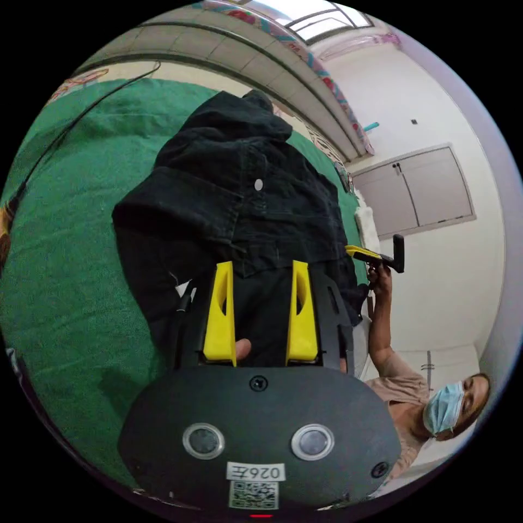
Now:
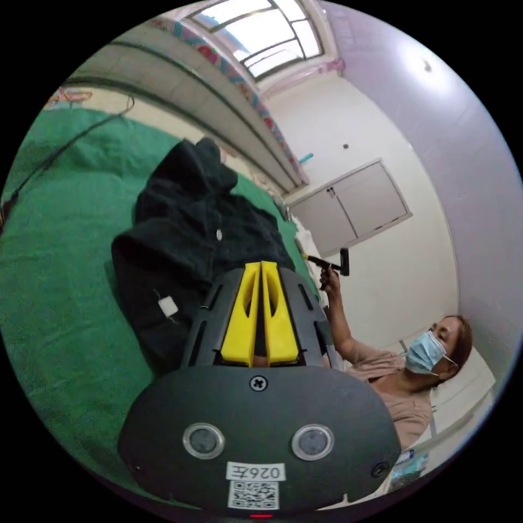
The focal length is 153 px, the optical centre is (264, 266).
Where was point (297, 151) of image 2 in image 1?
[361, 118]
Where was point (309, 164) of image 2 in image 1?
[374, 134]
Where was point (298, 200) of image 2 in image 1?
[361, 171]
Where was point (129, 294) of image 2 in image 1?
[135, 275]
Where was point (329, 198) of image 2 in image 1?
[394, 174]
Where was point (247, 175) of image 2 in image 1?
[305, 135]
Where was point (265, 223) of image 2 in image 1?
[323, 189]
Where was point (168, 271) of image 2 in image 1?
[188, 246]
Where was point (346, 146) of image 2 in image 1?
[414, 122]
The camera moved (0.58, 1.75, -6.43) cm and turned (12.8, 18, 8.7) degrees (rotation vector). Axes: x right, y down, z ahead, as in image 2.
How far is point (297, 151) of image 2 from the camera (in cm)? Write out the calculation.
Same point in image 1: (361, 118)
Lens distortion: too large to triangulate
Depth by eye: about 226.3 cm
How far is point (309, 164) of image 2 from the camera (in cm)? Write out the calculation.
Same point in image 1: (374, 134)
Lens distortion: too large to triangulate
Depth by eye: about 225.3 cm
